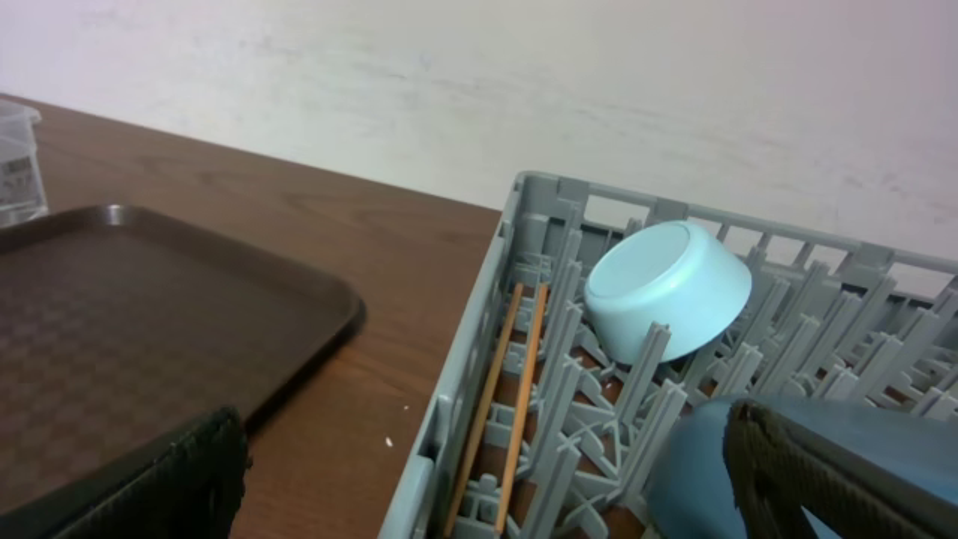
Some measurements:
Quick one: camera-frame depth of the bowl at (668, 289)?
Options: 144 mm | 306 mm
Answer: 306 mm
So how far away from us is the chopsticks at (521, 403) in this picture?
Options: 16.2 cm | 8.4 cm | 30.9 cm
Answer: 30.9 cm
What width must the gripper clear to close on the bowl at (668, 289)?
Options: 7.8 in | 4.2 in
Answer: 4.2 in
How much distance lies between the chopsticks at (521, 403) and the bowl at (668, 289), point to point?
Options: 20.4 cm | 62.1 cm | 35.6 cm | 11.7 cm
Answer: 11.7 cm
